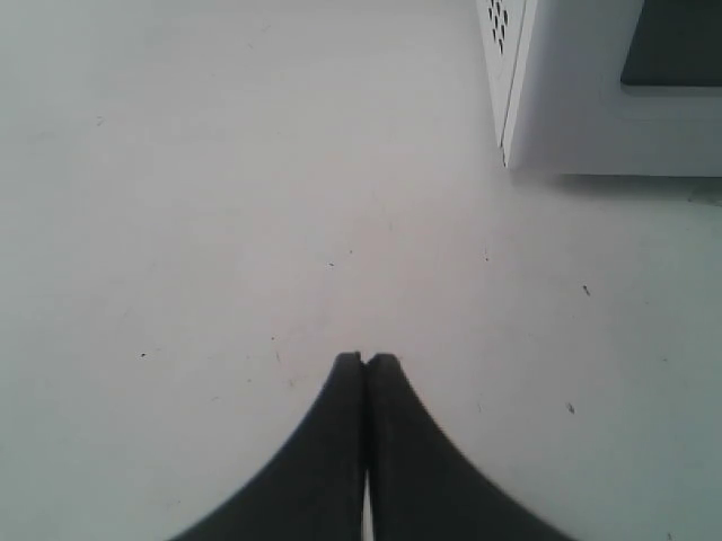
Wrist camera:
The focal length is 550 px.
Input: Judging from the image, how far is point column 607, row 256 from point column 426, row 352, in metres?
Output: I get 0.119 m.
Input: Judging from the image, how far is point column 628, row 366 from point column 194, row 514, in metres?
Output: I get 0.189 m.
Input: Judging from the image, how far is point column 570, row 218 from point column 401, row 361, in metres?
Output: I get 0.144 m.
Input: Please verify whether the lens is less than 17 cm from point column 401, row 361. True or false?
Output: False.
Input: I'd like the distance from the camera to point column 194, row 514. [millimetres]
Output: 206 mm from the camera.
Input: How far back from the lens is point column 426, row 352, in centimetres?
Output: 25.7 cm.
